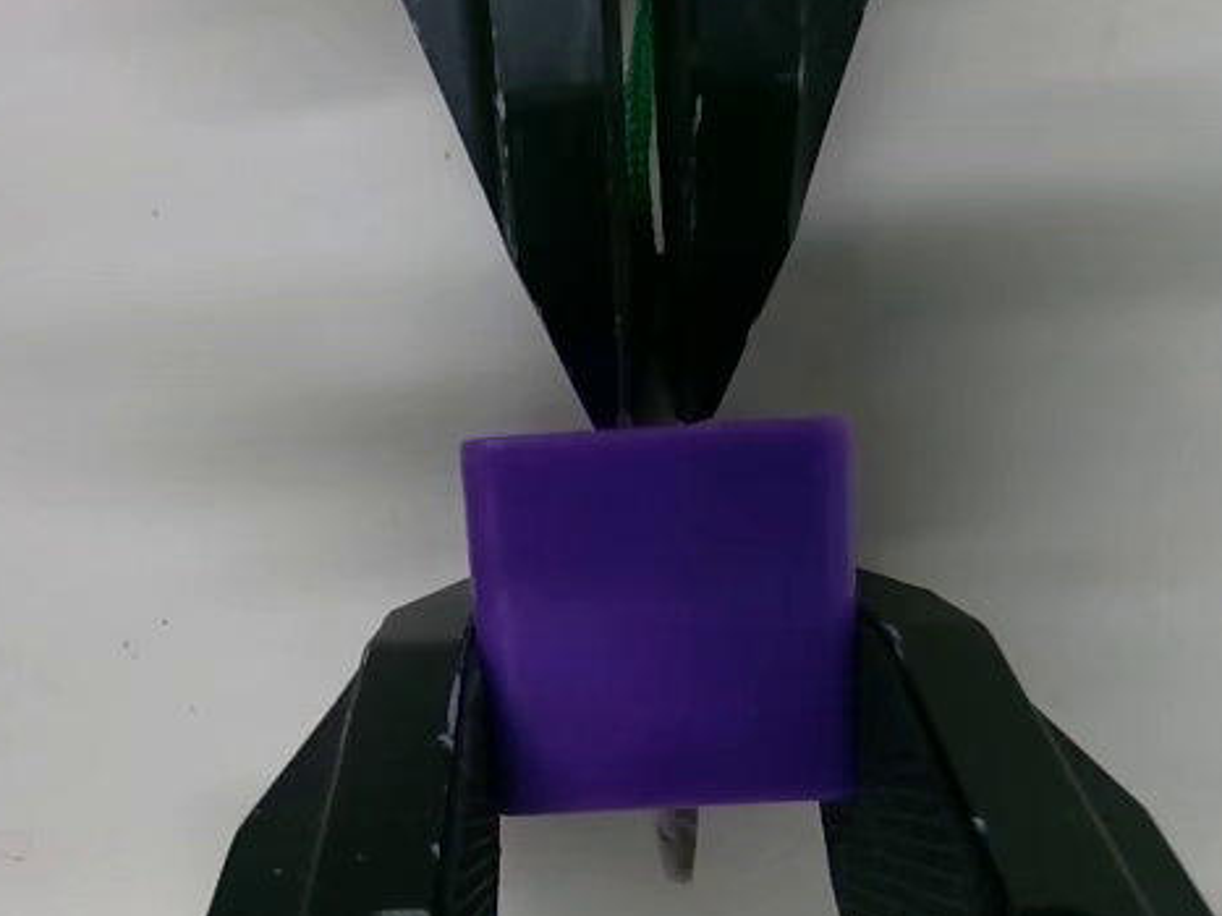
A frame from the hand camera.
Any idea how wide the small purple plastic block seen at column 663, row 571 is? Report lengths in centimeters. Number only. 2.8
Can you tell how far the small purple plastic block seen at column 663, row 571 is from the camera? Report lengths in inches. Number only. 3.0
